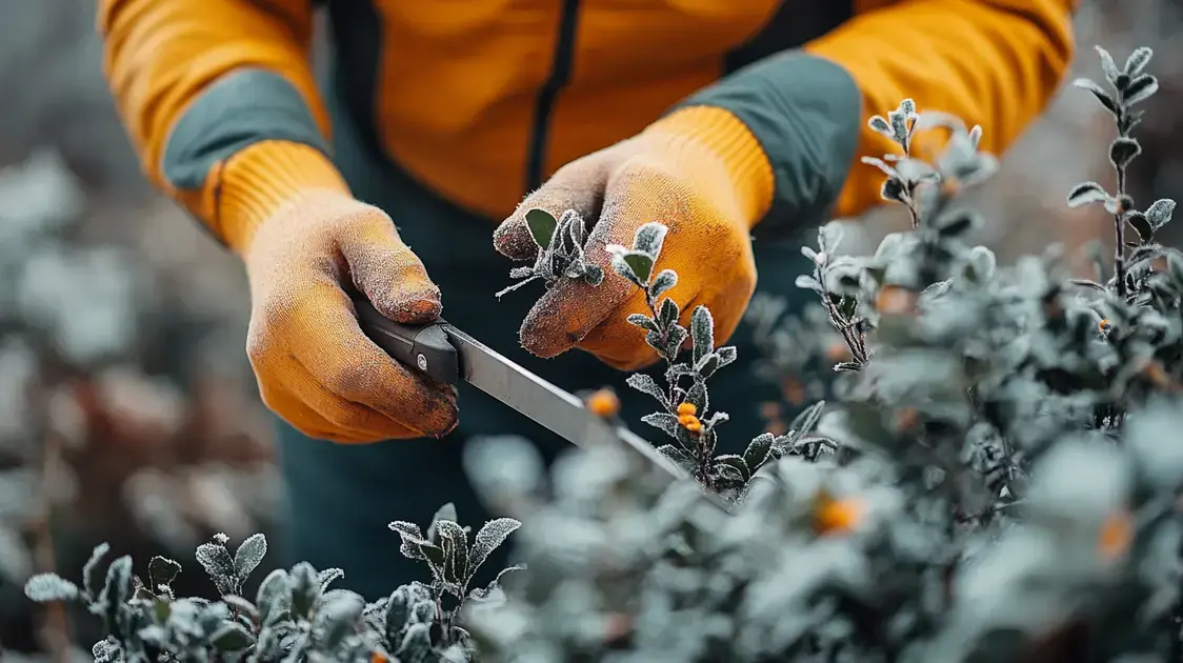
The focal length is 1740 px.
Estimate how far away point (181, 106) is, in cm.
115.3
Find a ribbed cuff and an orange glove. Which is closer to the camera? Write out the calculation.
Ribbed cuff: at (267, 186), depth ≈ 106.3 cm
Orange glove: at (325, 321), depth ≈ 92.2 cm
Depths: 92.2 < 106.3
Answer: orange glove
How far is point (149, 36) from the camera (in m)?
1.183
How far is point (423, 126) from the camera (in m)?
1.199
